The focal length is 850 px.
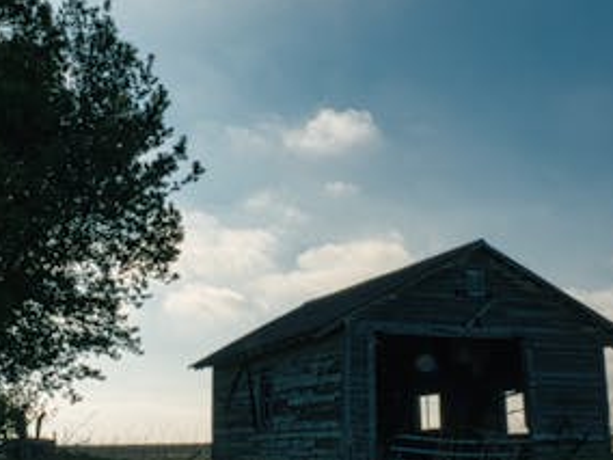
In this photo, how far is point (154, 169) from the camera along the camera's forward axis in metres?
20.7

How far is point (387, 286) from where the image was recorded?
78.4 feet

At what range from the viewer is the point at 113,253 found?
2088 cm

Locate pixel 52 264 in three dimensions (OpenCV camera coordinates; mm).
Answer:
(-6073, 844, 19801)

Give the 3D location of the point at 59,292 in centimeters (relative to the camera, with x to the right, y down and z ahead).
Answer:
(-610, 156, 2045)

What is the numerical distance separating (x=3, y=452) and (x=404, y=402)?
56.6ft

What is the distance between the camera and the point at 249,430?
90.9ft

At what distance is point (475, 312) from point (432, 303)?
51.8 inches

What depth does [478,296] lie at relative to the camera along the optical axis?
24.4 meters

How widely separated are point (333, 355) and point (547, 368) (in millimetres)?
5905

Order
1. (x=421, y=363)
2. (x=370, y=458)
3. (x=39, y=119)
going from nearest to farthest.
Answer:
1. (x=39, y=119)
2. (x=370, y=458)
3. (x=421, y=363)

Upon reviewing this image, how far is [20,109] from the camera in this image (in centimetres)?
1785

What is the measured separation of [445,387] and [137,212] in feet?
48.9

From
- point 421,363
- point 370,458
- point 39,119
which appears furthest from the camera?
point 421,363

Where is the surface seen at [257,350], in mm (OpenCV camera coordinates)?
(-1583, 3698, 26632)

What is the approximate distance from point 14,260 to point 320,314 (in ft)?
32.8

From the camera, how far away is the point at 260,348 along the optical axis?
86.3ft

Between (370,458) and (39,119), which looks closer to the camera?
(39,119)

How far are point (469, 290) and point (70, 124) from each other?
11708 mm

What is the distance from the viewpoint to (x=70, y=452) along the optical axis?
74.2 ft

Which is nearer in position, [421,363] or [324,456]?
[324,456]

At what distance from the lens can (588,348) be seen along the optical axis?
1010 inches

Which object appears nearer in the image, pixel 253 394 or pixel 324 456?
pixel 324 456
